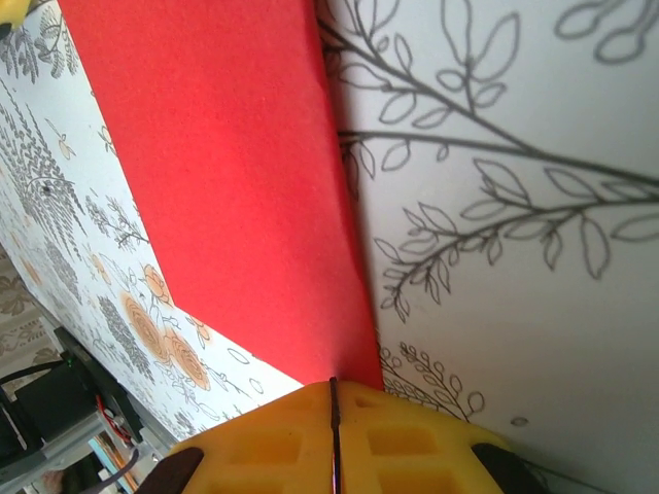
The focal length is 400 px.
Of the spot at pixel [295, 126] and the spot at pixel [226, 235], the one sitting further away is the spot at pixel [226, 235].
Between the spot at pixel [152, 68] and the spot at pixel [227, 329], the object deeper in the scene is the spot at pixel [227, 329].
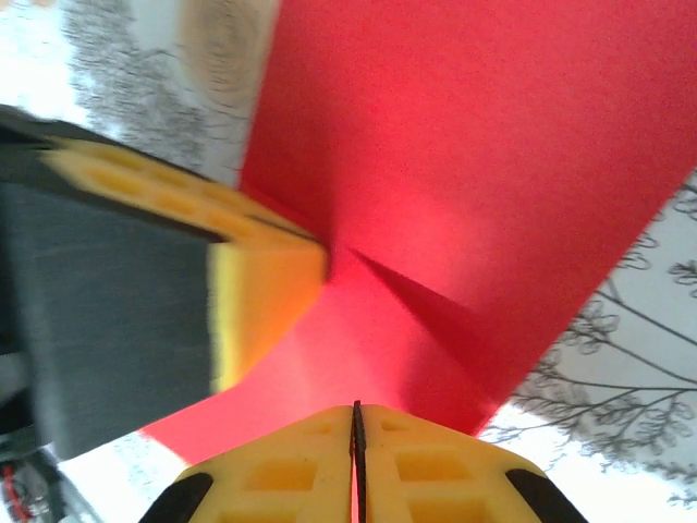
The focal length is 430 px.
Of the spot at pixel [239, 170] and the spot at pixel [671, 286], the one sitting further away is the spot at pixel [239, 170].
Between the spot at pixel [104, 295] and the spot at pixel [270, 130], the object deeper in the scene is the spot at pixel [270, 130].
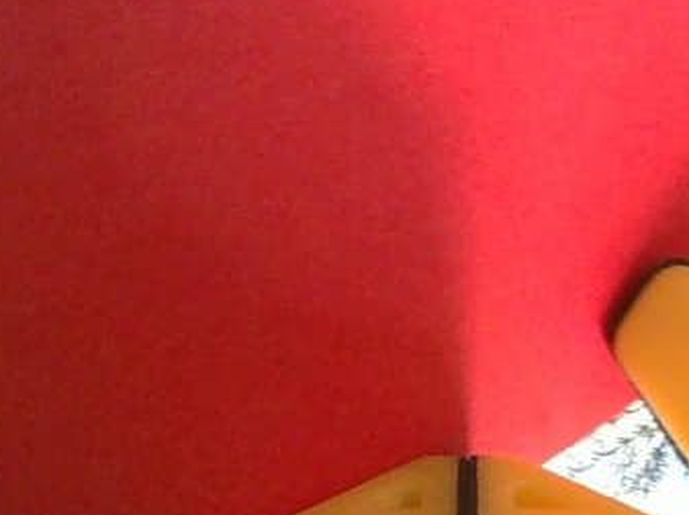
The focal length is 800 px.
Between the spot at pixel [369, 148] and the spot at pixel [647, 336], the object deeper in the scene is the spot at pixel [647, 336].
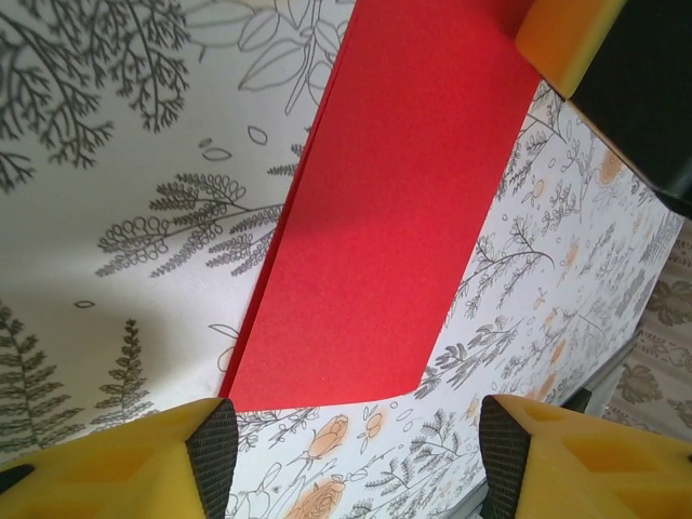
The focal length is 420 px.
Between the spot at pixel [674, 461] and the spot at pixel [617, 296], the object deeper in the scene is the spot at pixel [617, 296].
